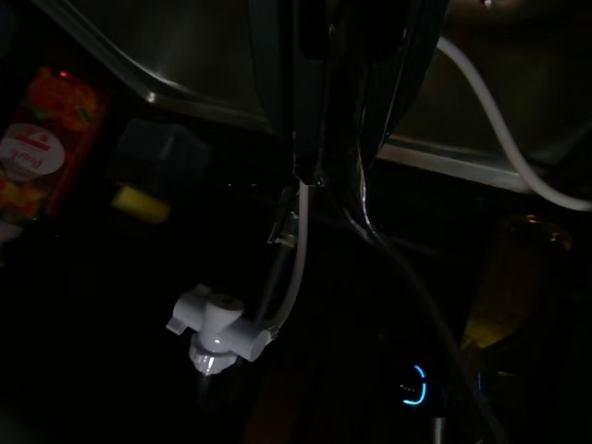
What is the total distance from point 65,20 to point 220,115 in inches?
7.74

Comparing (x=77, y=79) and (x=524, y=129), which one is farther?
(x=77, y=79)

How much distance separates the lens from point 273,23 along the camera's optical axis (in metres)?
0.07

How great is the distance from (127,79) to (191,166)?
144mm

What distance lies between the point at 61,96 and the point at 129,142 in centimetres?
10.4

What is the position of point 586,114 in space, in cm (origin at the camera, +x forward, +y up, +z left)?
(28.2, 9.0, -22.8)

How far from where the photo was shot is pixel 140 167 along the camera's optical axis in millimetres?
532

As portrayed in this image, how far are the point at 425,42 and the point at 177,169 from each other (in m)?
0.52

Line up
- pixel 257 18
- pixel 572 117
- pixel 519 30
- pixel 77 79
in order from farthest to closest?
pixel 77 79 > pixel 519 30 > pixel 572 117 > pixel 257 18

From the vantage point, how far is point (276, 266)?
0.47 meters

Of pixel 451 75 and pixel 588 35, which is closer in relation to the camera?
pixel 588 35

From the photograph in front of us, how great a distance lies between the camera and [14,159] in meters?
0.47

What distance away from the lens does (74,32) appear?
422 millimetres

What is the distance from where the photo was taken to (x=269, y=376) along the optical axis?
1.626ft

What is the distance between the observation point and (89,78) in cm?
48.9

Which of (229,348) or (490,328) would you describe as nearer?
(229,348)

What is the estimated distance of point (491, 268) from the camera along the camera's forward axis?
0.40m

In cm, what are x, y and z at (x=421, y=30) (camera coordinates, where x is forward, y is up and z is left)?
(6.5, 3.6, -2.3)

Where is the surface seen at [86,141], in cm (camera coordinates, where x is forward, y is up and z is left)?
(51.3, 12.5, 29.0)

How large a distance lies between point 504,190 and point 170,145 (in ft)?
1.45

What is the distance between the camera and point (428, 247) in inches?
18.86

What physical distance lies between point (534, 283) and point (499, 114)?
0.19m

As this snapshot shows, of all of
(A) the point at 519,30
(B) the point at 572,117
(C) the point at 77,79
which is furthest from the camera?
(C) the point at 77,79
